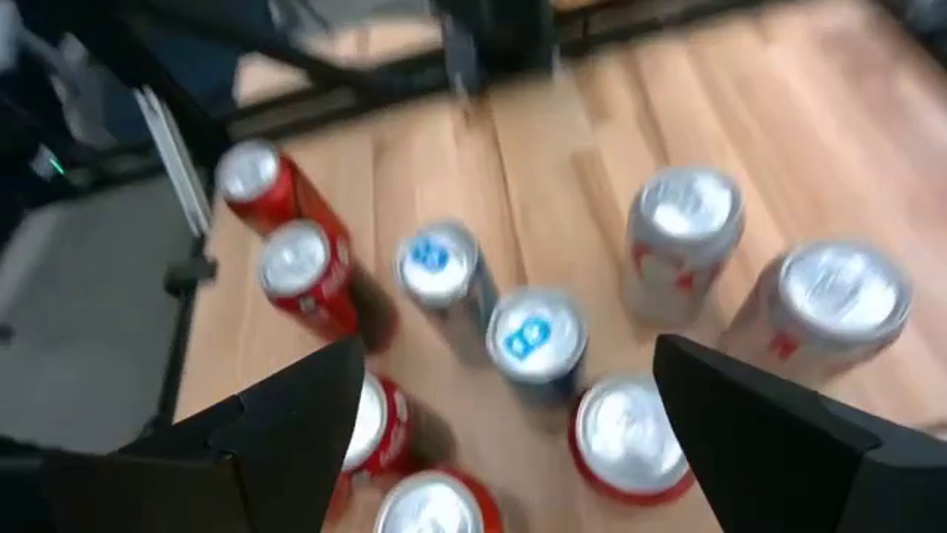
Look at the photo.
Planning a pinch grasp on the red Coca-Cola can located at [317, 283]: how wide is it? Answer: 5.7 cm
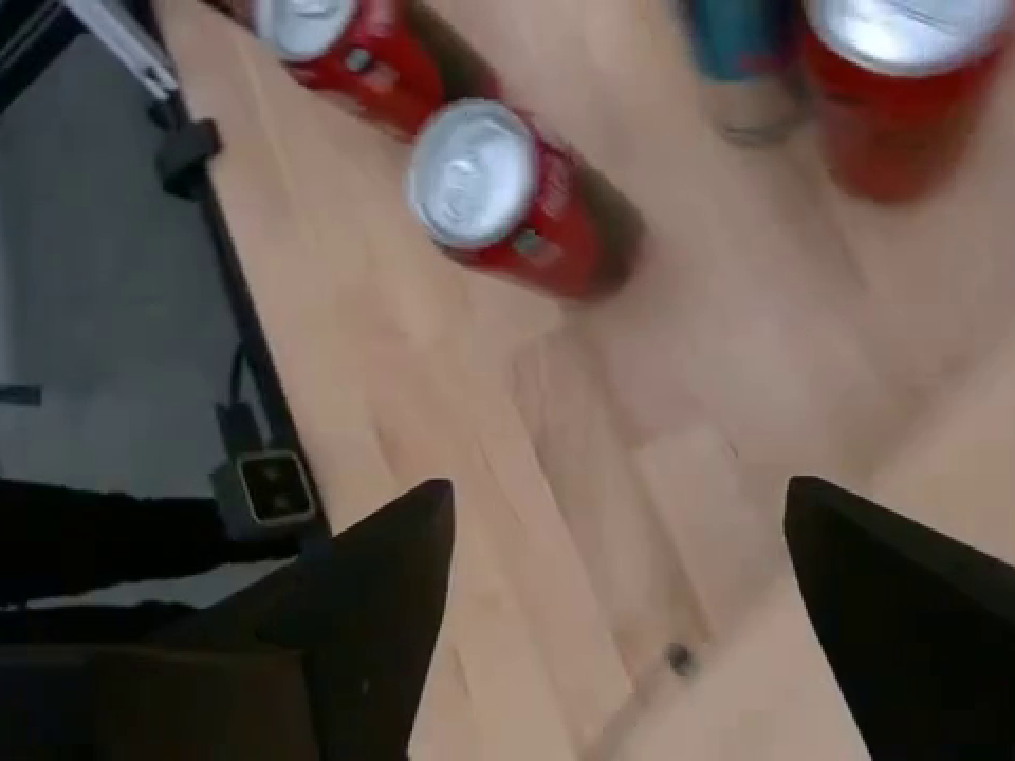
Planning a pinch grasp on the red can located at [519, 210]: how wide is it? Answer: 5.7 cm
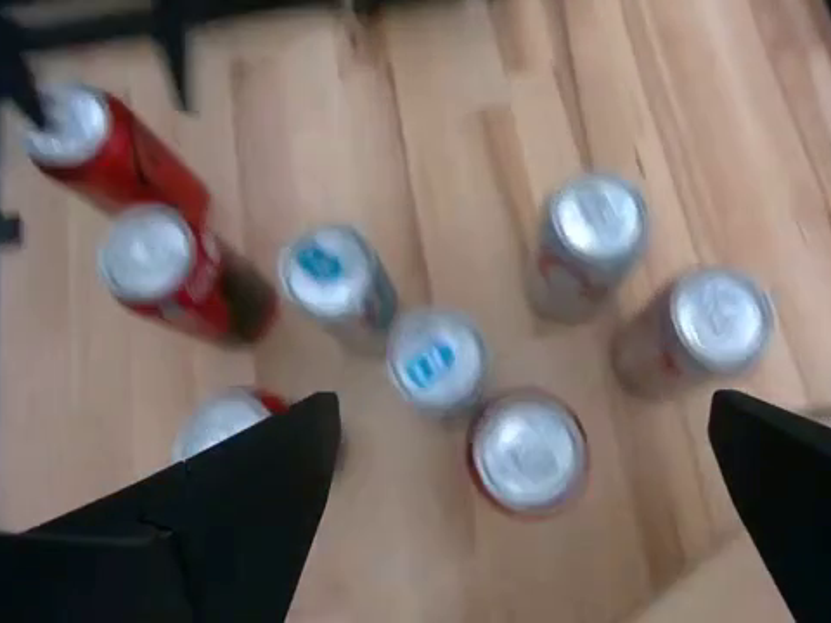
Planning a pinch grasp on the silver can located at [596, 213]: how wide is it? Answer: 5.5 cm
